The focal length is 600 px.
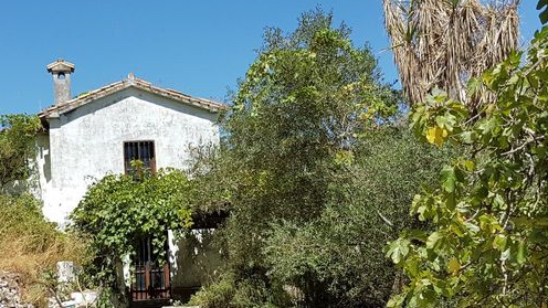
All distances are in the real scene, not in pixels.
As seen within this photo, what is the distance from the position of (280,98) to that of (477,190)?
6.52 meters

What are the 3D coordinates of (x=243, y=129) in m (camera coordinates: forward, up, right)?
(10.33, 0.42, -0.54)

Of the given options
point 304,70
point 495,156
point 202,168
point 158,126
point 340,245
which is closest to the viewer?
point 495,156

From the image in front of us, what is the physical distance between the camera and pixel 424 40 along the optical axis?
13820 millimetres

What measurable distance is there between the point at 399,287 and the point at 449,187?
495 cm

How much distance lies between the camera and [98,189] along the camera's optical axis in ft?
51.9

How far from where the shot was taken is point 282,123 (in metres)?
9.75

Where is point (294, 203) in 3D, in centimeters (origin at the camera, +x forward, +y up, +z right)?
(987, -80, 30)

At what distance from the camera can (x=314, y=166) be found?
9.69 meters

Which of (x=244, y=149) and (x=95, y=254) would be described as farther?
(x=95, y=254)

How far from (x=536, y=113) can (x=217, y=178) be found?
29.1ft

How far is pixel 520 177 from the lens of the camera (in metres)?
3.46

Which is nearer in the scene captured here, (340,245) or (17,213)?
(340,245)

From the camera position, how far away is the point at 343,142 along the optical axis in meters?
9.89

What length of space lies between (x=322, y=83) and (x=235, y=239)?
3111 millimetres

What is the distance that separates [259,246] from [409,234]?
273 inches

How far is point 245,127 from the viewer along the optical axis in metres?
10.3

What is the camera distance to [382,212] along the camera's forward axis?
776 centimetres

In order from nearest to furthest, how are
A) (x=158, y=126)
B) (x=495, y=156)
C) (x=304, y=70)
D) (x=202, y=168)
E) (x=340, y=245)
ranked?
(x=495, y=156)
(x=340, y=245)
(x=304, y=70)
(x=202, y=168)
(x=158, y=126)

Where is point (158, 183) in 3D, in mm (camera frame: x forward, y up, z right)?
(15701, -799, -3091)

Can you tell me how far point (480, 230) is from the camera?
3.36m

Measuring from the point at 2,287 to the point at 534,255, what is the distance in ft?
35.9
